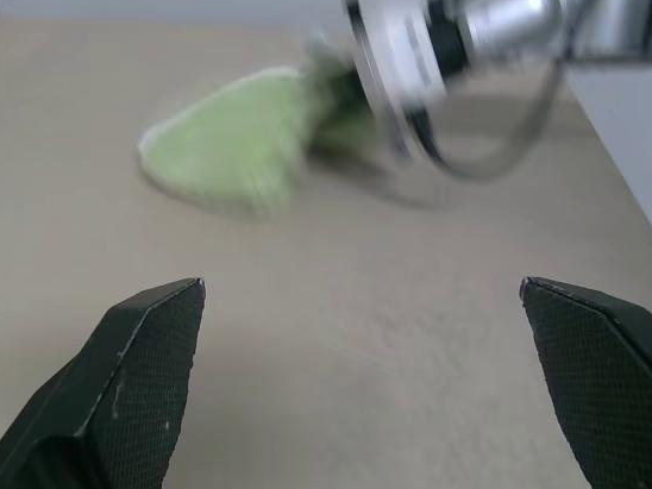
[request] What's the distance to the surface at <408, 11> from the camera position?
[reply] 28.5 cm
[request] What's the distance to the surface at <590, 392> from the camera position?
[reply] 7.7 cm
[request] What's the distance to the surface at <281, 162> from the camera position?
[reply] 33.0 cm
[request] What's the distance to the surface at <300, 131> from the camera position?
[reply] 33.8 cm
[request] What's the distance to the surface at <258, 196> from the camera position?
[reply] 31.8 cm
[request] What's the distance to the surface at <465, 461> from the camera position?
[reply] 19.9 cm
